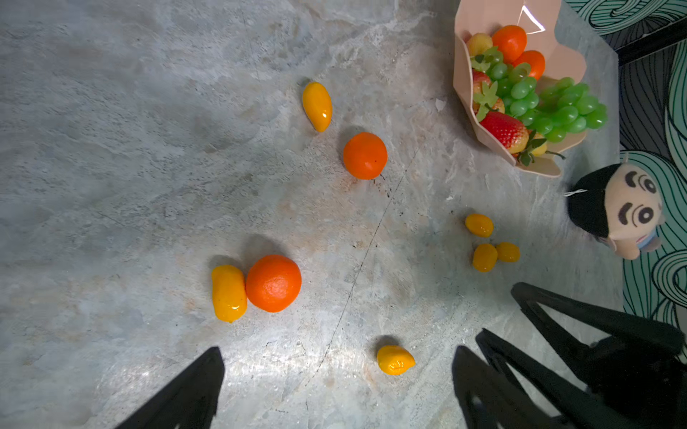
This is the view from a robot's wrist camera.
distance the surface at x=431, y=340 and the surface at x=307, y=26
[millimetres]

Somewhere around 338 millimetres.

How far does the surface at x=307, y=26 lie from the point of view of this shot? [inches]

The camera is 9.2 inches from the surface at x=307, y=26.

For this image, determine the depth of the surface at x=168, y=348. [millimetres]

The surface at x=168, y=348 sits about 175 millimetres away.

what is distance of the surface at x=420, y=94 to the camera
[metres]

Roughly 0.290 metres.

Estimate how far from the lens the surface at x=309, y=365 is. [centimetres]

Approximately 21.8 centimetres.

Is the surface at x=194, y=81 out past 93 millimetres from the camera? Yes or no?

Yes

